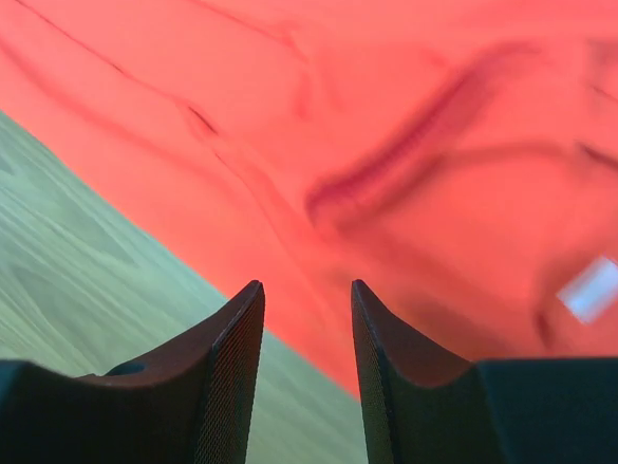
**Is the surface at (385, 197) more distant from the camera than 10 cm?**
Yes.

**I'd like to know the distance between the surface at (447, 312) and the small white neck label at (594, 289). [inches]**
2.6 in.

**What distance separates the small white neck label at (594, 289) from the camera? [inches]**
7.3 in.

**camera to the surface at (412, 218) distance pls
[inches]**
8.4 in.

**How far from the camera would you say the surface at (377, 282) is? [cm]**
22.0 cm.

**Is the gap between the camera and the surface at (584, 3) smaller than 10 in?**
Yes.

